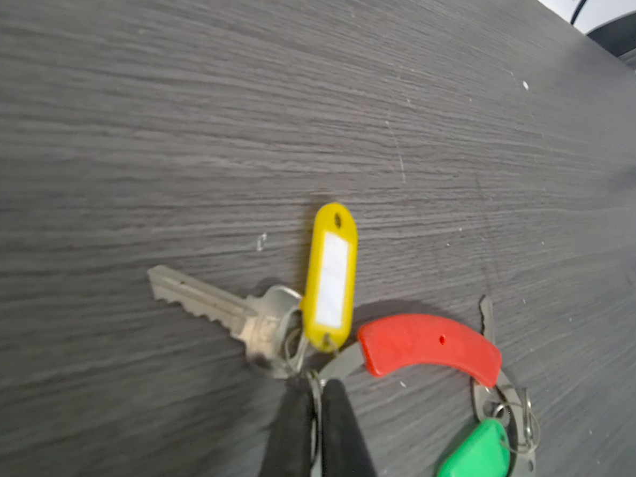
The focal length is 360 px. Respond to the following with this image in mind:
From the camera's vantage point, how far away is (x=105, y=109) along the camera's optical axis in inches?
3.90

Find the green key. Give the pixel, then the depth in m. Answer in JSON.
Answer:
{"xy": [474, 475], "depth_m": 0.153}

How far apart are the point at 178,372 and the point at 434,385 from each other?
0.338ft

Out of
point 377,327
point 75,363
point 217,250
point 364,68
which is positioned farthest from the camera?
point 364,68

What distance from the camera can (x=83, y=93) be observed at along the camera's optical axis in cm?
9.7

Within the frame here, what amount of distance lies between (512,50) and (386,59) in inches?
6.47

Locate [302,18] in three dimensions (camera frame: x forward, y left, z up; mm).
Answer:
(151, 7, 92)

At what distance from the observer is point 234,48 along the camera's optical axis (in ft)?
0.418

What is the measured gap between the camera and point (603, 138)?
35.9cm

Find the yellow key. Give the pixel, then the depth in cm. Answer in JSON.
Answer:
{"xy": [329, 281], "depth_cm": 12.6}

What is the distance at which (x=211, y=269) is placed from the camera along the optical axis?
0.109 m

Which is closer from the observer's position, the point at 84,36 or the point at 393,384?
the point at 84,36

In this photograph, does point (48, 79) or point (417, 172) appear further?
point (417, 172)

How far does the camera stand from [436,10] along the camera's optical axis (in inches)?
8.67

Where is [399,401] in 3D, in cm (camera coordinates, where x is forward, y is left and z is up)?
(14.2, -3.0, -5.6)

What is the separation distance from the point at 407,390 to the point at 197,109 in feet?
0.406

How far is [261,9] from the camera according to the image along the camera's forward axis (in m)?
0.138

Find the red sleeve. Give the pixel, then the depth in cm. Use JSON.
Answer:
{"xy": [427, 344], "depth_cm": 14.6}

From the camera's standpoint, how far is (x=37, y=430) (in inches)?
3.22

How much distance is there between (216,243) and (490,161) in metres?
0.181
